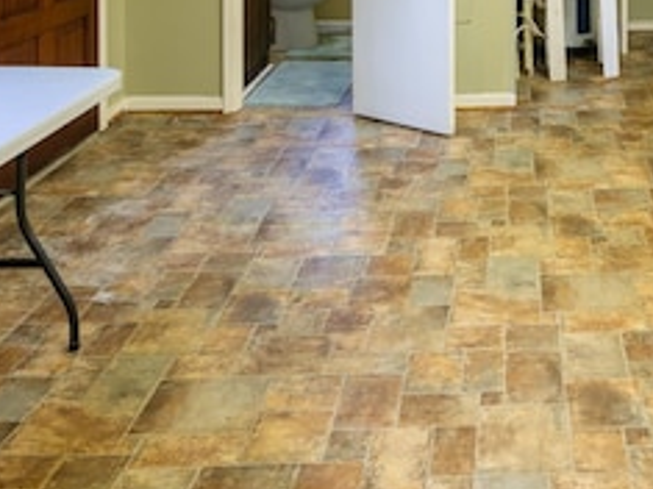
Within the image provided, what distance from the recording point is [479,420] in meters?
3.01

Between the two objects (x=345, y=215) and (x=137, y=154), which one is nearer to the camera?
(x=345, y=215)

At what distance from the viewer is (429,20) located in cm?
606

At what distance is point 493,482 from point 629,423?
1.42 feet

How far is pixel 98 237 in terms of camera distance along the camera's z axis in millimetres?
4675

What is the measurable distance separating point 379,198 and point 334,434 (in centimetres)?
217

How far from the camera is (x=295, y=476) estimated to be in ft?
9.18

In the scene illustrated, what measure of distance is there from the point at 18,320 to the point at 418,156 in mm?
2337

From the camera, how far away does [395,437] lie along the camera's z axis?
2.96 metres

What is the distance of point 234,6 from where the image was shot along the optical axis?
22.0 ft

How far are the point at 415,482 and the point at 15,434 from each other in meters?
0.98

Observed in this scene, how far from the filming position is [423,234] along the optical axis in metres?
4.56

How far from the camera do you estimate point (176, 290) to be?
4.07 m

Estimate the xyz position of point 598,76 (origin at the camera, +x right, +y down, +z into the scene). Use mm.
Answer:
(1644, -1021, 7374)

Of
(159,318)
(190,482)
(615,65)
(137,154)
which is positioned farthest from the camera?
(615,65)

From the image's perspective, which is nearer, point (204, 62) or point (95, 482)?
point (95, 482)

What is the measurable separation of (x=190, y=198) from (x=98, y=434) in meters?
2.16

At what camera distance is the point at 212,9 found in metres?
6.73

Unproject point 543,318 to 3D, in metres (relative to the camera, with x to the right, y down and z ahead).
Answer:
(0.64, 0.22, 3.65)

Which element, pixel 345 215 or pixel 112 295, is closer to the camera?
pixel 112 295

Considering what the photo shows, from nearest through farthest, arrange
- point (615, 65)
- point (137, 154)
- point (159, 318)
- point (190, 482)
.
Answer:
point (190, 482)
point (159, 318)
point (137, 154)
point (615, 65)

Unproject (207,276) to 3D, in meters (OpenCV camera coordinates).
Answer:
(-0.38, 0.10, 4.19)

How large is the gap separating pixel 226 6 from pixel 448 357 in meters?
3.73
